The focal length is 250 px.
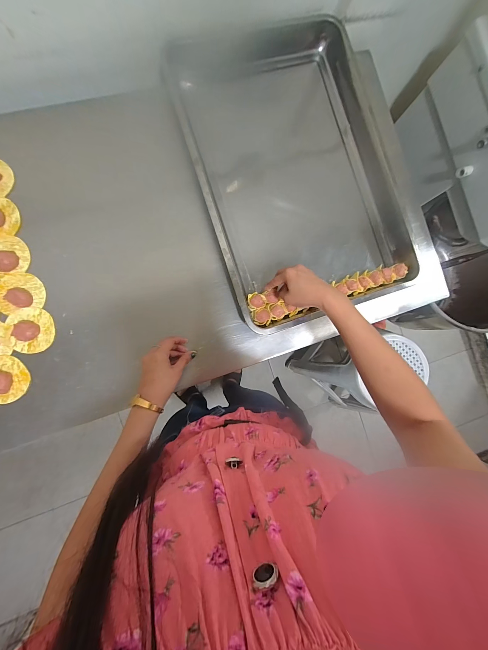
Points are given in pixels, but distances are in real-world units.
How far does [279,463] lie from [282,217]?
472mm

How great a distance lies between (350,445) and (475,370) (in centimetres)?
90.2

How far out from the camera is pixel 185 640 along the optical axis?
0.127m

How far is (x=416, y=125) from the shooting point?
2.318 feet

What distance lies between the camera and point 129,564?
0.160m

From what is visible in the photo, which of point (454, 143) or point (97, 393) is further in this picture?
point (454, 143)

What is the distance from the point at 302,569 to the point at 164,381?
0.312 m

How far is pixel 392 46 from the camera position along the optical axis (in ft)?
2.058

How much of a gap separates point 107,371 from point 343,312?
1.442ft

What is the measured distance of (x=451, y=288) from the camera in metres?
1.157

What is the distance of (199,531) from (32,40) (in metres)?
0.777

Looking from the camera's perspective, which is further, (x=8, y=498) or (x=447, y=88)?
(x=8, y=498)

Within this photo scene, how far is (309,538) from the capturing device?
6.38 inches

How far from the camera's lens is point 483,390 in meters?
1.468

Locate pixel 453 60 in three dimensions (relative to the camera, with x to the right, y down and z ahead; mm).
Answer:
(495, -626, 584)

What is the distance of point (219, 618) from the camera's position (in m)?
0.134

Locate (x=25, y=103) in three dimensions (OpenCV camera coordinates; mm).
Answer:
(-469, -475, 531)

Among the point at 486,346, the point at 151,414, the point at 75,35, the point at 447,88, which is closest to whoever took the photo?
the point at 151,414

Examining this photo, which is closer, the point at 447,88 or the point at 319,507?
the point at 319,507

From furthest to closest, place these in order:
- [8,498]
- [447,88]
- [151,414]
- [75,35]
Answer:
[8,498], [447,88], [75,35], [151,414]

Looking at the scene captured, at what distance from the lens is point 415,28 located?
602 millimetres

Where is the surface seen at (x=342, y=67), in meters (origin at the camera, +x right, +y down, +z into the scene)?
(0.216, -0.564, 0.541)

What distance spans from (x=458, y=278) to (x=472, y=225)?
0.562 m
